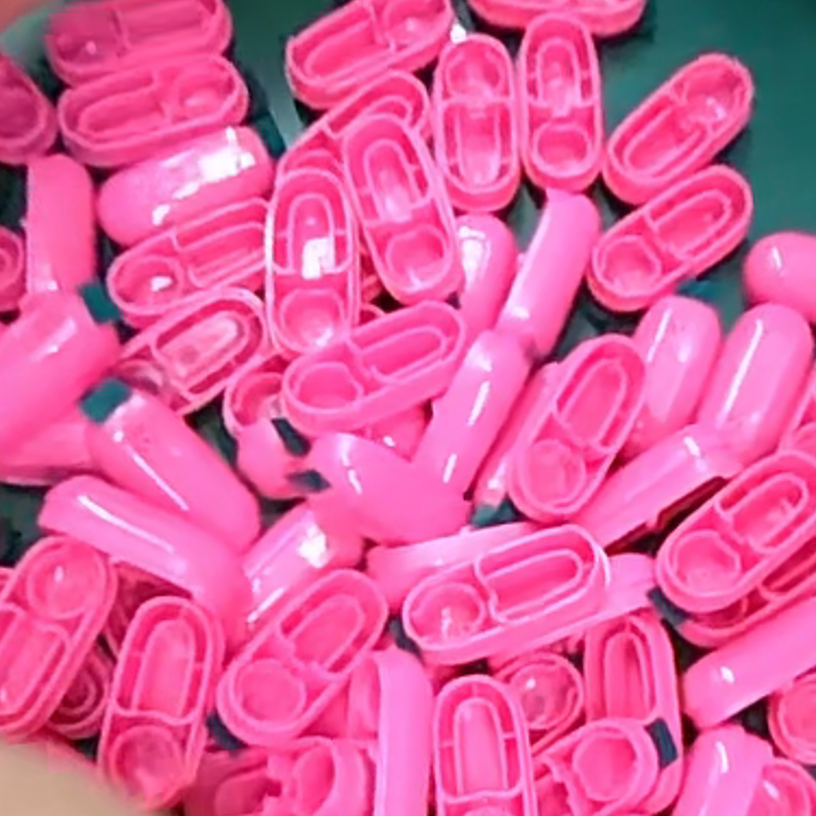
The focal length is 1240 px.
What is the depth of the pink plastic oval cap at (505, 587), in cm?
20.4
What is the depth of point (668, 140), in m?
0.233
